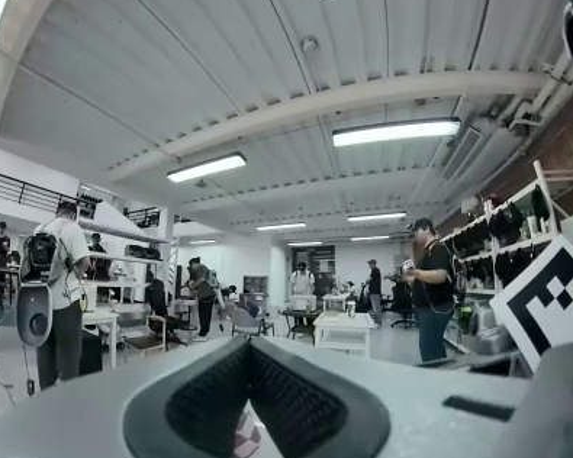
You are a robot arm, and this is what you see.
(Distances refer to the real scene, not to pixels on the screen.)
how far is it the spot at (369, 76) to the spot at (206, 77)
Round it. Use a full sentence.
The spot at (206, 77) lies at a distance from the spot at (369, 76) of about 5 feet.

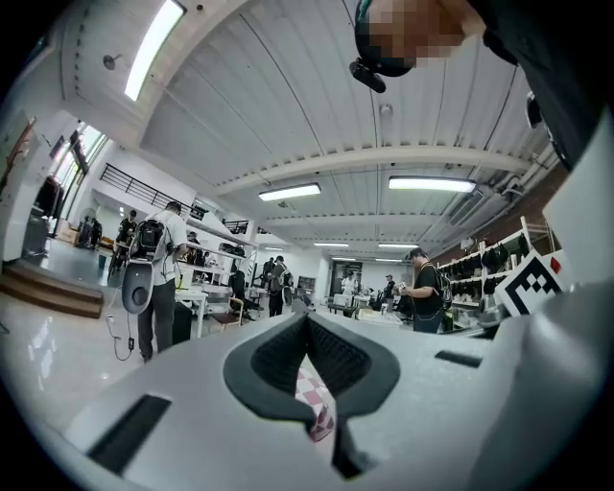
how far is it the spot at (290, 187) to the spot at (363, 185)
Round it. Use a full sentence.
The spot at (363, 185) lies at a distance from the spot at (290, 187) of about 4 feet.

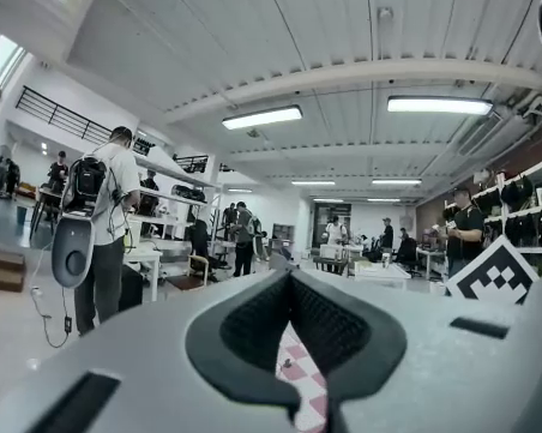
how far is it the spot at (384, 155) to the spot at (290, 62)
Round it. Use a full sentence.
The spot at (290, 62) lies at a distance from the spot at (384, 155) of about 9 feet.

